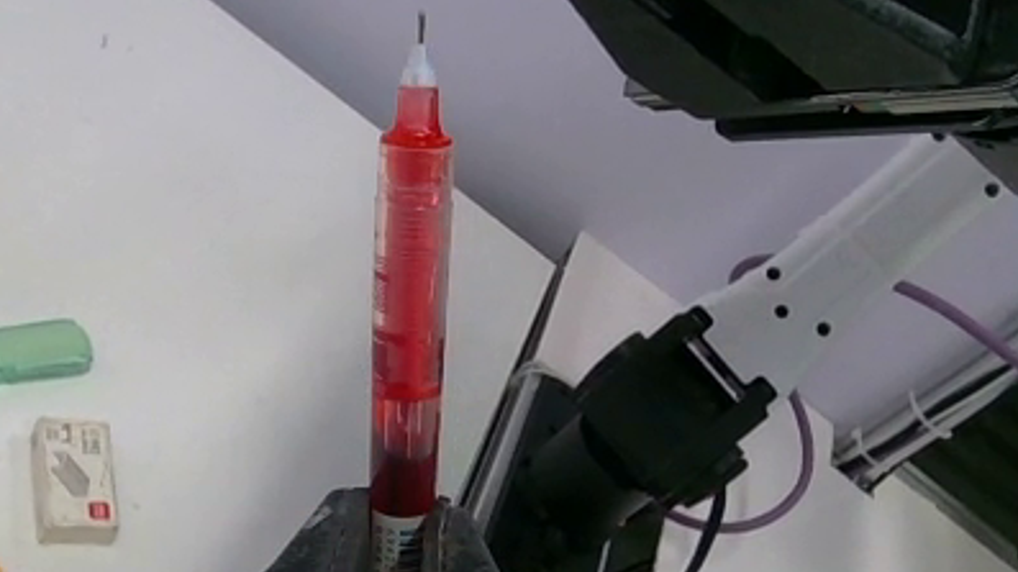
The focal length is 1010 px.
How far off is the red pen at pixel (414, 198) from whoever took this picture in cm? Answer in a sentence.
Answer: The red pen at pixel (414, 198) is at a depth of 12.2cm.
In the actual world, the green marker at pixel (42, 350) is how far from the red pen at pixel (414, 198) in cm? Answer in a sentence.
Answer: The 3D distance between the green marker at pixel (42, 350) and the red pen at pixel (414, 198) comes to 37.6cm.
In the real world, how wide is the white eraser at pixel (75, 504) in cm? Answer in a sentence.
Answer: Side to side, the width of the white eraser at pixel (75, 504) is about 3.2cm.
how far away is the white eraser at pixel (75, 504) from the camera in this shot
(in cm) Answer in a sentence.
Answer: Seen from the camera, the white eraser at pixel (75, 504) lies at a depth of 41.6cm.
